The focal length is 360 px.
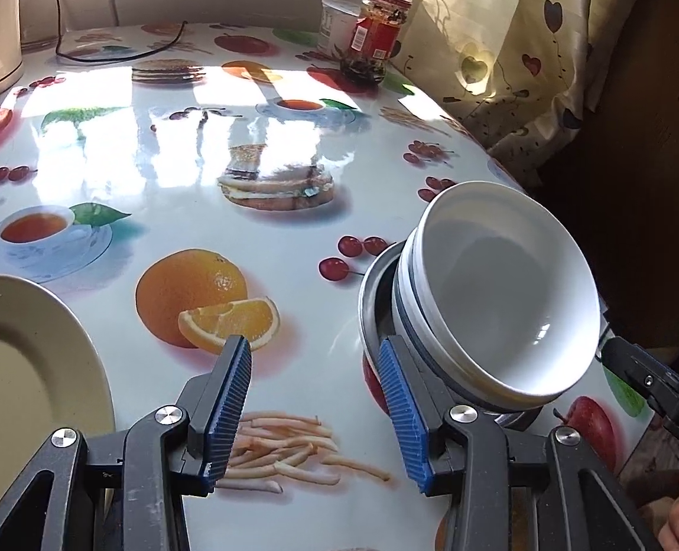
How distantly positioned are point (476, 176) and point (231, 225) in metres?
0.278

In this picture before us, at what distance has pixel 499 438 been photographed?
70mm

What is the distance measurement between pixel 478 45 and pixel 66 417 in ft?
2.279

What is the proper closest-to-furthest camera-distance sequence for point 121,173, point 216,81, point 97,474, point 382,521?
point 97,474 < point 382,521 < point 121,173 < point 216,81

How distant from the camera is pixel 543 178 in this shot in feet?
3.031

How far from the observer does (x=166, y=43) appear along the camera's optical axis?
1.249 feet

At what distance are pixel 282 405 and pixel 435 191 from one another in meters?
0.244

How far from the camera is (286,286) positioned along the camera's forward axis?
215 mm

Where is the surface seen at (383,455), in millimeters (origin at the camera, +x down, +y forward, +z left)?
(93, 171, -24)

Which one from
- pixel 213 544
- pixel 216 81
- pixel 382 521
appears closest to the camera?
pixel 213 544

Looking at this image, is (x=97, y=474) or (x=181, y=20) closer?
(x=97, y=474)

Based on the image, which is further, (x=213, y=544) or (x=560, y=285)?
(x=560, y=285)

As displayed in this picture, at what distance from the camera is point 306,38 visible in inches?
20.73

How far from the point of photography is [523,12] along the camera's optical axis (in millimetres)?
514

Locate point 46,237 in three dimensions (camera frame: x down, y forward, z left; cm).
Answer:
(-2.1, 17.2, 18.2)

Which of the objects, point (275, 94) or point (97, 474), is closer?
point (97, 474)

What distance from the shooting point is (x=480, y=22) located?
0.478 meters

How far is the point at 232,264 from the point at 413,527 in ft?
0.593

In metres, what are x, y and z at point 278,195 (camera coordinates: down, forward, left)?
(-0.058, 0.259, 0.044)

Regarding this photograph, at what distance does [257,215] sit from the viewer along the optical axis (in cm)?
24.1

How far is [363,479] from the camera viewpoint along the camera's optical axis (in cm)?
16.1

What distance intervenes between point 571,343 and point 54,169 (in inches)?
13.99

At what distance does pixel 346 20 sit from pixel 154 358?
489 mm
